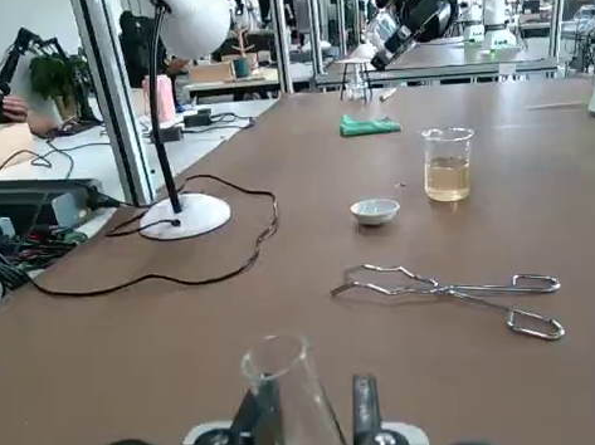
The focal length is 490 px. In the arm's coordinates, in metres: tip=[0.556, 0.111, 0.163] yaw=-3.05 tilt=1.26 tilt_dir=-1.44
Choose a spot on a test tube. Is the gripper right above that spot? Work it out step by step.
Test tube: at (296, 417)
Where the gripper would land: (316, 400)
Gap right in the picture ≈ -0.003 m
Gap up in the picture ≈ -0.019 m
Picture right, in the arm's axes = (cos(yaw), sin(yaw)) = (cos(-3.05), sin(-3.05)) = (-0.996, -0.091)
Picture up, in the arm's axes = (-sin(yaw), cos(yaw)) = (0.091, -0.996)
Move = gap right × picture right + gap up × picture up = -0.003 × (-0.996, -0.091) + (-0.019) × (0.091, -0.996) = (0.001, 0.019) m
Goal = tip + move = (0.556, 0.111) + (0.001, 0.019) = (0.557, 0.130) m
Length of the move = √(0.001² + 0.019²) = 0.019 m
Lined up (within 0.02 m)? 0.019 < 0.02, so yes
